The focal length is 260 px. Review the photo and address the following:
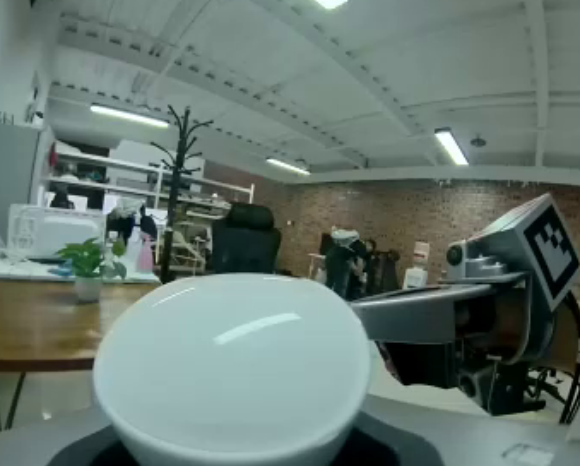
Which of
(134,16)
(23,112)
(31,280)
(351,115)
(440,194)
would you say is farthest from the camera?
(440,194)

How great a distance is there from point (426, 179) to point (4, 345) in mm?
5195

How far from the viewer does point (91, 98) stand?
2937 mm

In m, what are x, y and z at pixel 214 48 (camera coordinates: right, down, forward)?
(-0.676, -1.906, 2.276)

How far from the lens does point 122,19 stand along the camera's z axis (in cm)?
168.4

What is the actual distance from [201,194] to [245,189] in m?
0.886

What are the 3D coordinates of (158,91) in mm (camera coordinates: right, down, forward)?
(-1740, -2031, 3061)

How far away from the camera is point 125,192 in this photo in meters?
3.323

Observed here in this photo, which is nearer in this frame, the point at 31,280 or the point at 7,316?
the point at 7,316

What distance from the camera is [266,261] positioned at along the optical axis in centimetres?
173.1

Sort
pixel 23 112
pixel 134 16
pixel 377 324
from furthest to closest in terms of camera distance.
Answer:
1. pixel 134 16
2. pixel 23 112
3. pixel 377 324

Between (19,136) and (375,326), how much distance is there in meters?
1.827

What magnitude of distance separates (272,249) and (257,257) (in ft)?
0.398

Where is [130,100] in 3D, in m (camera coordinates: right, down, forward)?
(-2.331, -2.117, 3.248)

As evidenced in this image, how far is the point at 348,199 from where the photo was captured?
17.563ft

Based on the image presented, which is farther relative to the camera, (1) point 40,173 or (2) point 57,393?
(1) point 40,173

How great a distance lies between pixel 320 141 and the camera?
4215mm

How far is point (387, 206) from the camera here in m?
4.812

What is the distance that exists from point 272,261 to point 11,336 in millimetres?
1502

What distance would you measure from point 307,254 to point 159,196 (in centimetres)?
330.3

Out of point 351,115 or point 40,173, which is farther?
point 351,115

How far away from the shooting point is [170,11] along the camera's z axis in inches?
66.67

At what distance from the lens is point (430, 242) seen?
421.9 cm
